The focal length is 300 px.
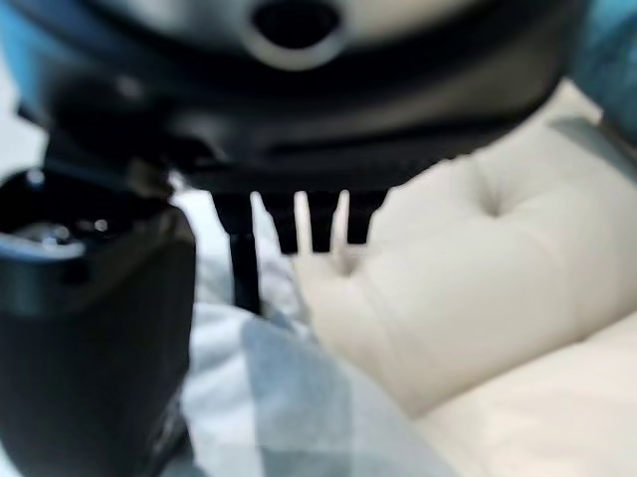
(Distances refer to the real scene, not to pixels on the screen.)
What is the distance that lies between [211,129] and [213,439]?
0.11 m

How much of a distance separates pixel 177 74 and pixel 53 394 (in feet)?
0.22

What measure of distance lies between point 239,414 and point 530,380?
30.8 cm

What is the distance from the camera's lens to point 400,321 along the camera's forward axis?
0.33m

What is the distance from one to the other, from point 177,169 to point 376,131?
0.135 feet

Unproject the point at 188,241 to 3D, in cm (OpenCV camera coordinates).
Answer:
(-3.1, -0.2, 7.3)

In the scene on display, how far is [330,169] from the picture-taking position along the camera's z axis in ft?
0.21

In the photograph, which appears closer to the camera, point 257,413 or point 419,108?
point 419,108

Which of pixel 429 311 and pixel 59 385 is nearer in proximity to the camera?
pixel 59 385

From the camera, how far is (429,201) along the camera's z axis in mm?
376

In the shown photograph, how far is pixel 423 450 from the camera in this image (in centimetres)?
14.1

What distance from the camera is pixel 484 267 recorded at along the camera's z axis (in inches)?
13.32

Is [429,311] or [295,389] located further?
[429,311]

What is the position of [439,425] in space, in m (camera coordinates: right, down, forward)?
(0.117, 0.170, 0.288)

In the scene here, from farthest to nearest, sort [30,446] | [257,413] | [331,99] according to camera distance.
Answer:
1. [257,413]
2. [30,446]
3. [331,99]

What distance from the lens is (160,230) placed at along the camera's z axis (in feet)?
0.21

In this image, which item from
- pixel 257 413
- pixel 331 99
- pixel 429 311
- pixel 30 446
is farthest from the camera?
pixel 429 311

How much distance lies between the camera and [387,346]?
0.32 m

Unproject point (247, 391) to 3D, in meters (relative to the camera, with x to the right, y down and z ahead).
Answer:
(-0.028, 0.056, 0.119)

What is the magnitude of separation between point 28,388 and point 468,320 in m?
0.34

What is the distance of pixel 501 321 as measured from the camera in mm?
320

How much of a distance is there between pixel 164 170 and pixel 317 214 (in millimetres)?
56

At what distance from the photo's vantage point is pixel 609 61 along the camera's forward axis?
12.74 inches
